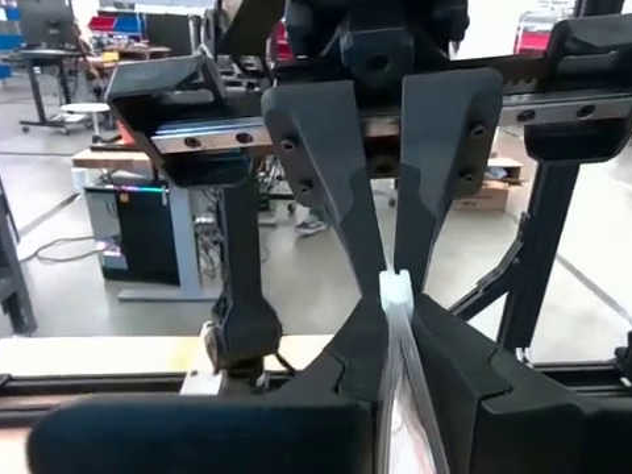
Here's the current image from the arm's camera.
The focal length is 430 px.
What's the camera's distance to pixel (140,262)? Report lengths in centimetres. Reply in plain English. Relative to the camera, pixel (140,262) sits at a depth of 233.9 centimetres.
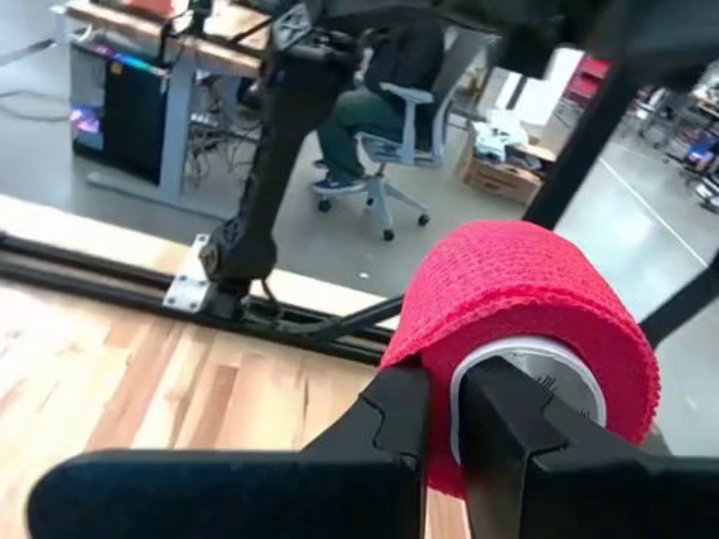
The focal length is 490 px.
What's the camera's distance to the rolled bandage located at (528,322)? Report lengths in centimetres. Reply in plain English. Relative to the camera, the rolled bandage located at (528,322) sits at a depth of 8.5 centimetres.
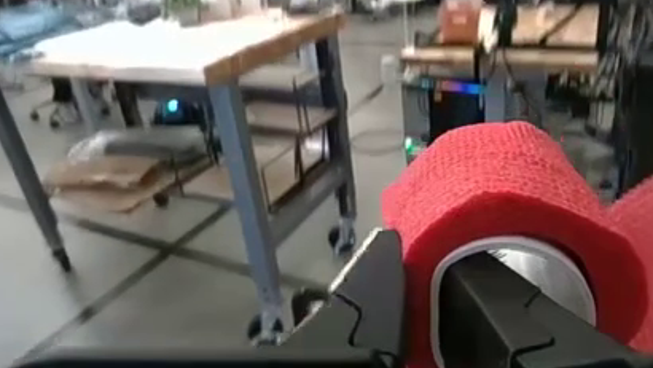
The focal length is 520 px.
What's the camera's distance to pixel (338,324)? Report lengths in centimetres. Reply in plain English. Relative to the camera, pixel (338,324) sits at a depth of 6.6 centimetres.
